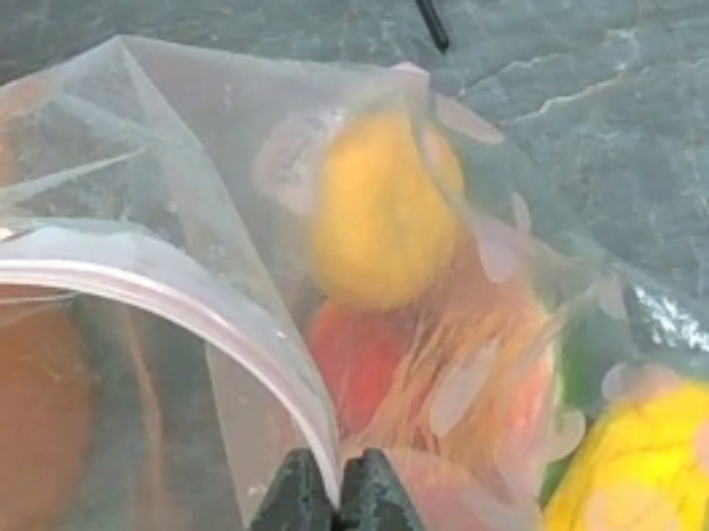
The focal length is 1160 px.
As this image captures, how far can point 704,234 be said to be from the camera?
1.384 ft

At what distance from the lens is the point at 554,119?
44.9 centimetres

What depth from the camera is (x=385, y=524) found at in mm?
112

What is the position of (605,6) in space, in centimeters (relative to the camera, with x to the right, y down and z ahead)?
(10.1, -10.3, 47.2)

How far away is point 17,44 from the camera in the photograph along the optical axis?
0.482m

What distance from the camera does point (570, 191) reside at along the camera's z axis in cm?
43.3

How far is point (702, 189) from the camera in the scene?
1.412ft

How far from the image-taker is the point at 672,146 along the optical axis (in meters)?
0.440

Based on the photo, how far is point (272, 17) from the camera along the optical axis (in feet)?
1.578

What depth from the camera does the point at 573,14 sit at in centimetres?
47.1
